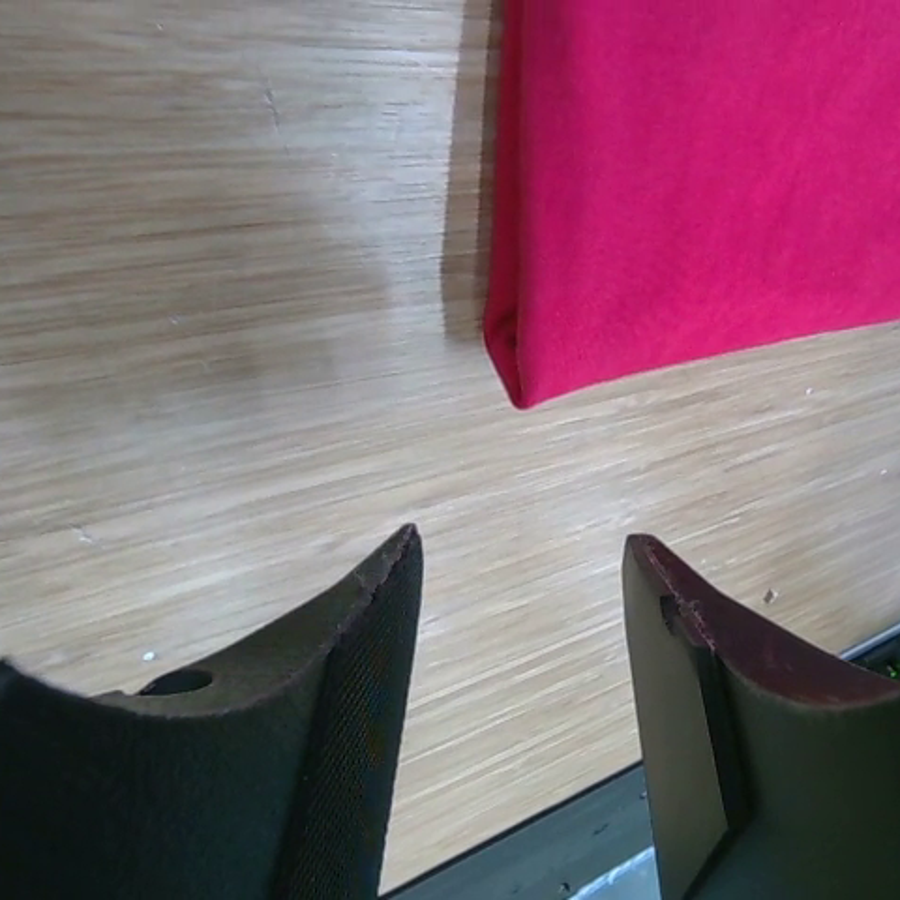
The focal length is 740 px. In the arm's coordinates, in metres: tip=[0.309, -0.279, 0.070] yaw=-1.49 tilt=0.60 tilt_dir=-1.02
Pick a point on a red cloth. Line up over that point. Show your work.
Red cloth: at (732, 177)
Spot straight below the gripper: (412, 414)
Gap right in the picture: about 0.084 m
Gap up in the picture: about 0.052 m
Picture right, in the arm's axes = (cos(yaw), sin(yaw)) = (cos(-1.49), sin(-1.49)) = (0.081, -0.997)
Picture up, in the arm's axes = (-sin(yaw), cos(yaw)) = (0.997, 0.081)
Move = gap right * picture right + gap up * picture up = 0.084 * (0.081, -0.997) + 0.052 * (0.997, 0.081) = (0.059, -0.080) m
Goal = tip + move = (0.309, -0.279) + (0.059, -0.080) = (0.368, -0.359) m
Distance to move = sqrt(0.059^2 + (-0.080)^2) = 0.099 m
Lined up already (within 0.02 m)? 0.099 >= 0.02, so no
